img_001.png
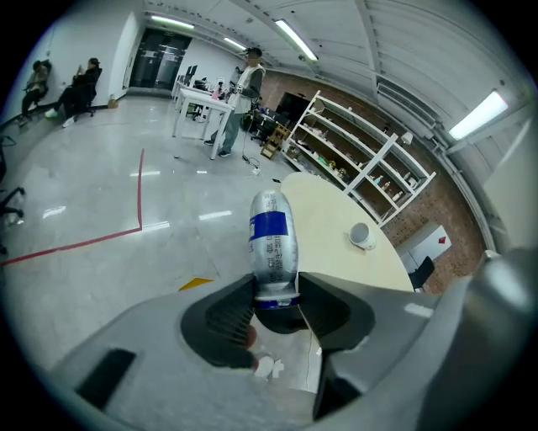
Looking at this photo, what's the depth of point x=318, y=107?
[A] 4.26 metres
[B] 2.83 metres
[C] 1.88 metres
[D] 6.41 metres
[B] 2.83 metres
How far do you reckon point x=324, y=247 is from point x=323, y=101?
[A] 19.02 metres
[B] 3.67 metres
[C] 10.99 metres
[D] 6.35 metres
[B] 3.67 metres
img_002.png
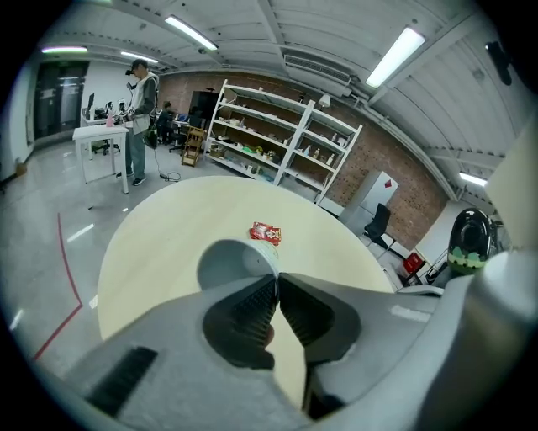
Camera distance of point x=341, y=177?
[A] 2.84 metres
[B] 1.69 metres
[A] 2.84 metres
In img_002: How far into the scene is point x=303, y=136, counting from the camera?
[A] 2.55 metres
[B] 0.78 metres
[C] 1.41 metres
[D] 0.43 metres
[A] 2.55 metres
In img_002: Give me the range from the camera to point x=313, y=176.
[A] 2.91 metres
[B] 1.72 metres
[A] 2.91 metres
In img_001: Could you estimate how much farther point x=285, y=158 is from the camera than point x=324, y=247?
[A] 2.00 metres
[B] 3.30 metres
[B] 3.30 metres
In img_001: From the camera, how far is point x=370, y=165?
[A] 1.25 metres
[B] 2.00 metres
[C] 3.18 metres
[B] 2.00 metres
